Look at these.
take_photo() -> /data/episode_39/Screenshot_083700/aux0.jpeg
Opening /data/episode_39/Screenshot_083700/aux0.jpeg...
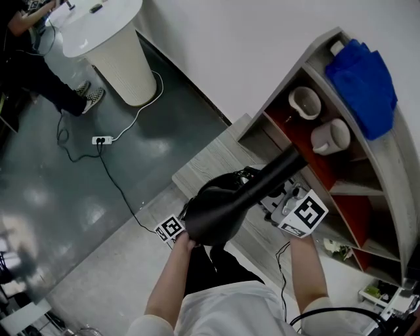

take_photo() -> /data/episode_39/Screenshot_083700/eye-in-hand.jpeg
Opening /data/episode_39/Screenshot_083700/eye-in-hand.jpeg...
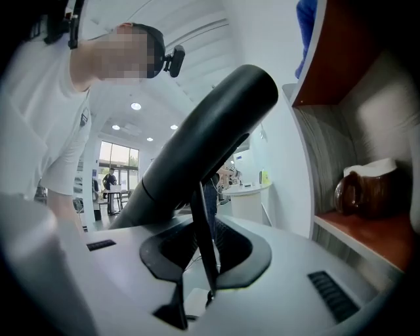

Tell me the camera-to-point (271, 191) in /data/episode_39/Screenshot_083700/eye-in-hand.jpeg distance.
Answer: About 115.8 centimetres.
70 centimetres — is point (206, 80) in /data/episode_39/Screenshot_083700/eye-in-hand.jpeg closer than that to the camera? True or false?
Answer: False.
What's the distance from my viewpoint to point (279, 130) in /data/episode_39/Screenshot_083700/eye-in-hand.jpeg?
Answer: About 62.8 centimetres.
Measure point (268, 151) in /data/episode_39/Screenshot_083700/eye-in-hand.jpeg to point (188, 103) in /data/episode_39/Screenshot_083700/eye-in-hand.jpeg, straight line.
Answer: About 200.8 centimetres.
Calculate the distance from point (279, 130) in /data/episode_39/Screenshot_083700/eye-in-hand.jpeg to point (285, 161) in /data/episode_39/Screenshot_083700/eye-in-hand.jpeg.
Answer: About 23.3 centimetres.
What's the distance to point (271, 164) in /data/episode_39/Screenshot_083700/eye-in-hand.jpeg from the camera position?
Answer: About 104.7 centimetres.
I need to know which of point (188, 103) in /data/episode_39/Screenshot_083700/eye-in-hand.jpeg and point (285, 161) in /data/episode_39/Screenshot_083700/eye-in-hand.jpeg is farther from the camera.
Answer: Point (188, 103) in /data/episode_39/Screenshot_083700/eye-in-hand.jpeg.
